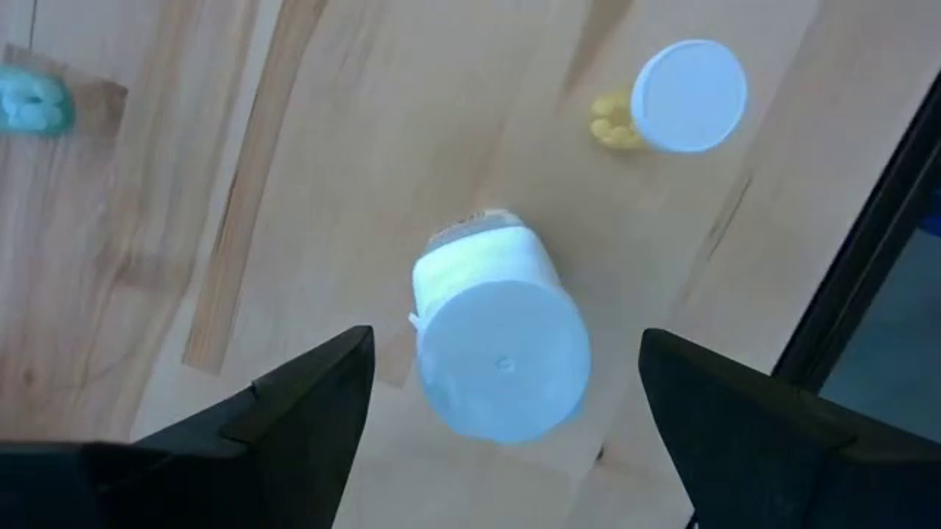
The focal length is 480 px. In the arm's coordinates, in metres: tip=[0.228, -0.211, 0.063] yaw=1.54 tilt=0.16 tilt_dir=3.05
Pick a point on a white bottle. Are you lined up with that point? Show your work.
White bottle: pixel (497, 348)
Where the gripper would land: (518, 352)
Gap right in the image ≈ -0.005 m
Gap up in the image ≈ 0.005 m
Image right, in the arm's axes = (cos(yaw), sin(yaw)) = (cos(1.54), sin(1.54)) = (0.031, 1.000)
Image up, in the arm's axes = (-sin(yaw), cos(yaw)) = (-1.000, 0.031)
Move = gap right × image right + gap up × image up = -0.005 × (0.031, 1.000) + 0.005 × (-1.000, 0.031) = (-0.005, -0.005) m
New position = tip + move = (0.228, -0.211) + (-0.005, -0.005) = (0.223, -0.216) m
Distance to move = √((-0.005)² + (-0.005)²) = 0.007 m
Lined up (within 0.02 m)? 0.007 < 0.02, so yes
